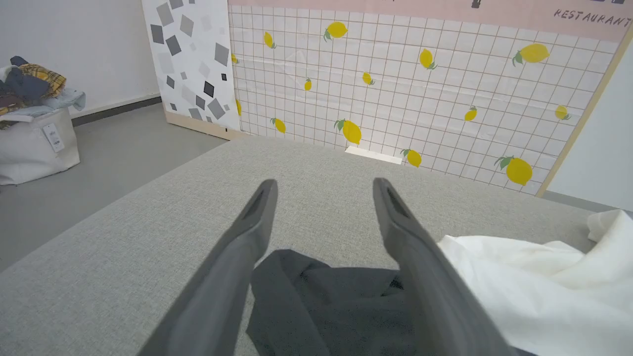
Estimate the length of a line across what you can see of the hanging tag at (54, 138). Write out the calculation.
Actual size ~ 10.6 cm
Edge pixels: (47, 124), (60, 150)
Apparent size = sqrt((60 - 47)**2 + (150 - 124)**2) = 29 px
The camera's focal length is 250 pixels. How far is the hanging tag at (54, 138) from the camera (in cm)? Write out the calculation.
Depth = focal length * actual size / apparent size = 250 * 10.6 / 29 = 91.4 cm
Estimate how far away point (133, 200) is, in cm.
32.1
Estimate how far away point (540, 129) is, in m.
0.692
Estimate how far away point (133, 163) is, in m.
1.053
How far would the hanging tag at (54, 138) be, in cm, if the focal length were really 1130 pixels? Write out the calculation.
Depth = focal length * actual size / apparent size = 1130 * 10.6 / 29 = 413.0 cm
